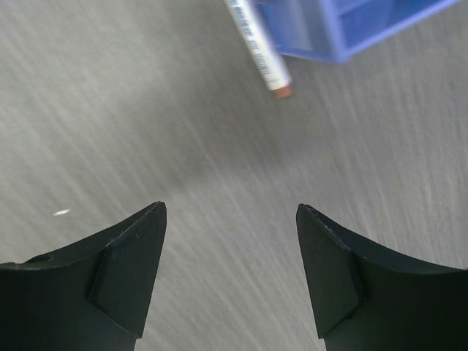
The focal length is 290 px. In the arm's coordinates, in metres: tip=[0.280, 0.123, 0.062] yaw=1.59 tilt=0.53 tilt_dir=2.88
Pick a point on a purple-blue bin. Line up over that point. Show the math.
Purple-blue bin: at (327, 31)
Spot straight below the gripper: (219, 175)
Gap right in the image ≈ 0.033 m
Gap up in the image ≈ 0.082 m
Image right, in the arm's axes = (cos(yaw), sin(yaw)) = (cos(1.59), sin(1.59)) = (-0.019, 1.000)
Image up, in the arm's axes = (-sin(yaw), cos(yaw)) = (-1.000, -0.019)
Move = gap right × image right + gap up × image up = 0.033 × (-0.019, 1.000) + 0.082 × (-1.000, -0.019) = (-0.083, 0.031) m
Goal = tip + move = (0.280, 0.123) + (-0.083, 0.031) = (0.197, 0.154) m
Distance to move = √((-0.083)² + 0.031²) = 0.089 m
Already lined up (within 0.02 m)? 0.089 ≥ 0.02, so no
